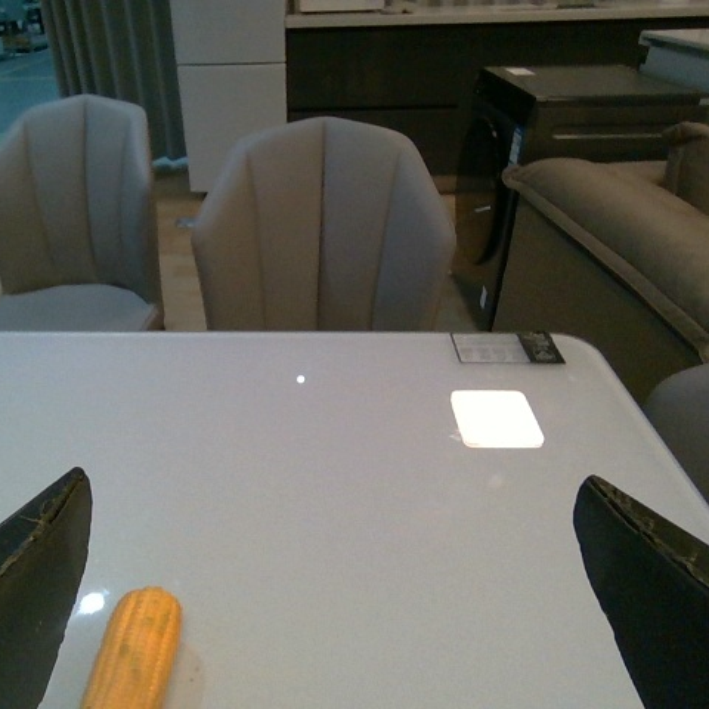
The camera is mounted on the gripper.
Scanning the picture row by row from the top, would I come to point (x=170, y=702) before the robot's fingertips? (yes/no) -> no
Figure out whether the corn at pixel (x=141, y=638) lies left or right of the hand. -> left
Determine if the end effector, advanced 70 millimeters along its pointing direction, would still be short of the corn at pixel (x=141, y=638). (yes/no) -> yes
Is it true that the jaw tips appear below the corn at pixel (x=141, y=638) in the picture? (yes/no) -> no
